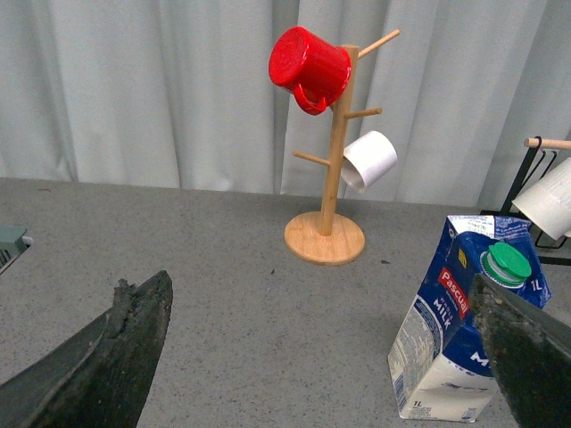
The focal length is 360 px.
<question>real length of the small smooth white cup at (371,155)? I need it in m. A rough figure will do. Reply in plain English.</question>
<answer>I'd put the small smooth white cup at (371,155) at 0.09 m.</answer>
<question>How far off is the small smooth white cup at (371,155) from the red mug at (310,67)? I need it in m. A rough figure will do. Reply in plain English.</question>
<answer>Somewhere around 0.17 m.</answer>
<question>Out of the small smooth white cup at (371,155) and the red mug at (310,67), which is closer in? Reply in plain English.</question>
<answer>The red mug.</answer>
